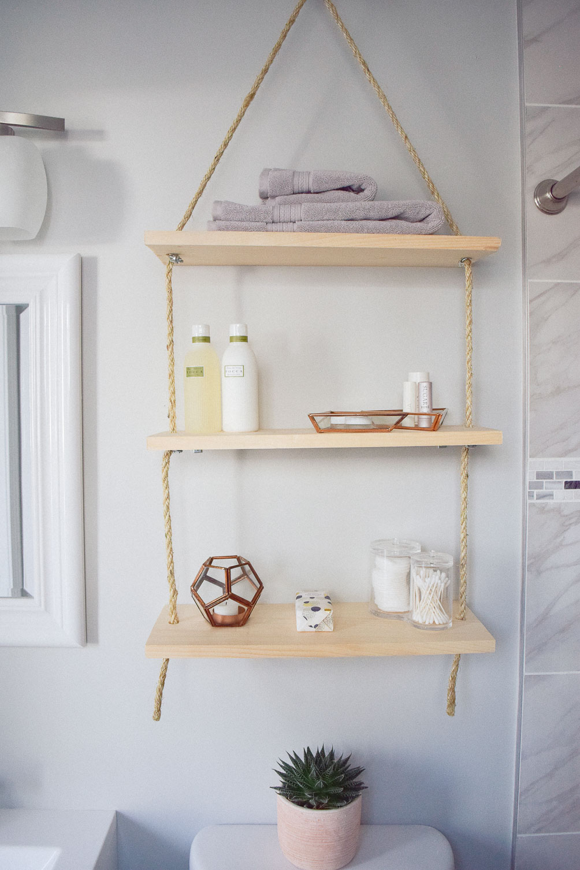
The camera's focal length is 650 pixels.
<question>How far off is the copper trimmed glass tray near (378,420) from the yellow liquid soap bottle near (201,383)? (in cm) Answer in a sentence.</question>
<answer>Measured point to point, the yellow liquid soap bottle near (201,383) and the copper trimmed glass tray near (378,420) are 30.0 centimetres apart.</answer>
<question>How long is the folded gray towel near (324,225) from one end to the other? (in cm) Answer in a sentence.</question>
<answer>The true length of the folded gray towel near (324,225), not its pixel size, is 34.5 centimetres.</answer>
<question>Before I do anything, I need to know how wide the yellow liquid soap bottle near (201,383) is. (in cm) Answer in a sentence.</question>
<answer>A grasp on the yellow liquid soap bottle near (201,383) requires a jaw opening of about 5.9 centimetres.</answer>
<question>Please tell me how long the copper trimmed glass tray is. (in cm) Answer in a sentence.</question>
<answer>The estimate for the length of the copper trimmed glass tray is 21.5 centimetres.</answer>
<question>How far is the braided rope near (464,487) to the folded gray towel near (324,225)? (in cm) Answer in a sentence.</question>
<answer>The segment joining the braided rope near (464,487) and the folded gray towel near (324,225) has a length of 48.9 centimetres.</answer>
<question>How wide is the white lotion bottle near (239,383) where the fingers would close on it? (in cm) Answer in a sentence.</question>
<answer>From the image, the width of the white lotion bottle near (239,383) is estimated at 5.6 centimetres.</answer>
